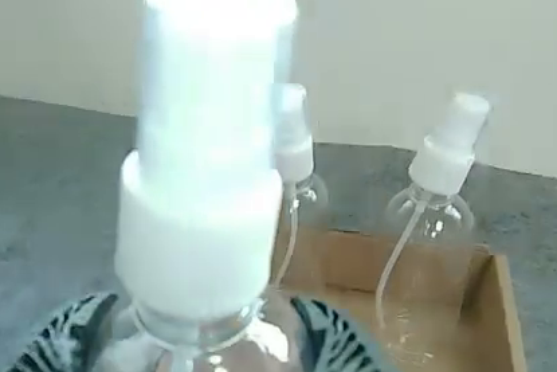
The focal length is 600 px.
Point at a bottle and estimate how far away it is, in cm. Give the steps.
Location: (428, 220)
Endpoints: (382, 222), (473, 232)
Size in pixels = √((473 − 382)² + (232 − 222)²) = 92 px
Real size ≈ 4.0 cm
Depth = focal length × real size ÷ size in pixels = 600 × 4.0 ÷ 92 = 26.1 cm
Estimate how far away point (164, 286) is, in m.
0.09
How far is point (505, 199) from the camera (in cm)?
42.5
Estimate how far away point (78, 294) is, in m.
0.37
